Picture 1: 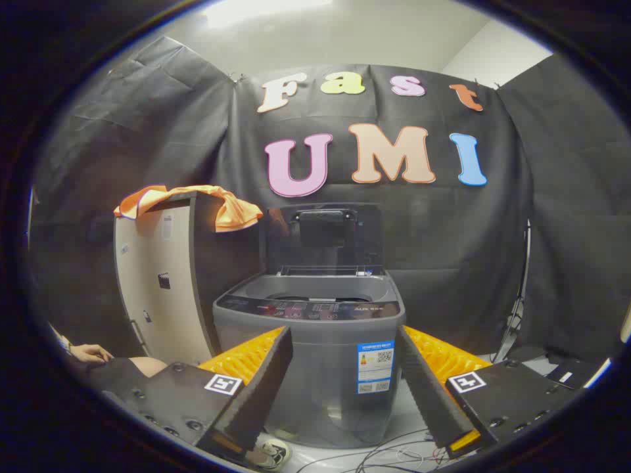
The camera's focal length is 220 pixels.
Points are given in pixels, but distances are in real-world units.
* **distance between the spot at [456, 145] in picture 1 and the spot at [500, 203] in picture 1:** 0.345 metres
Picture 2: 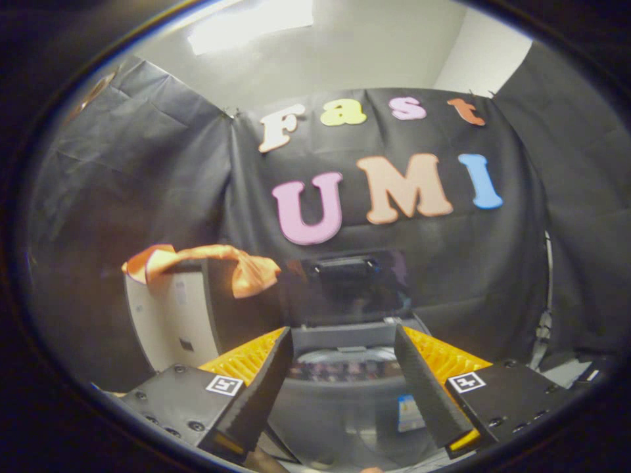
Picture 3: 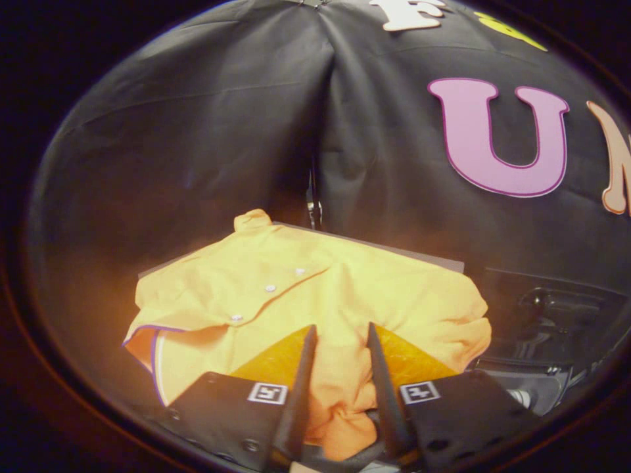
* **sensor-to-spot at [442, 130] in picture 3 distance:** 0.339 metres
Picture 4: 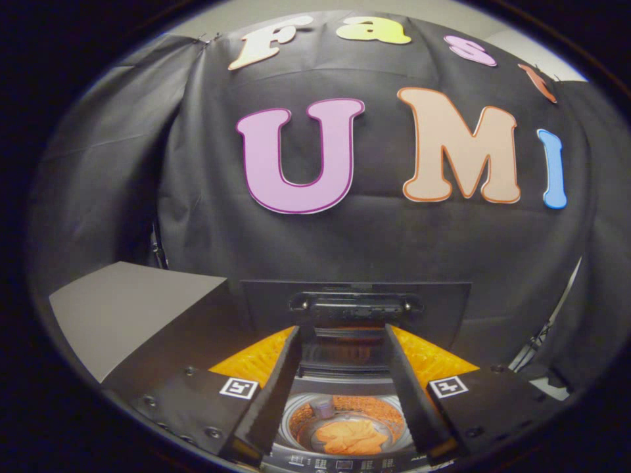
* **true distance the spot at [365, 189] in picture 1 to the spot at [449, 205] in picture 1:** 0.336 metres
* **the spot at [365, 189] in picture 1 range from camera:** 0.783 metres
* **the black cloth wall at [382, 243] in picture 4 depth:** 0.448 metres
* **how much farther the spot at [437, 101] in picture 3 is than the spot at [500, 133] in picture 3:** 0.064 metres
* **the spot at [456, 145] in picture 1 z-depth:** 0.693 metres
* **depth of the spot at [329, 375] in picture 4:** 0.325 metres
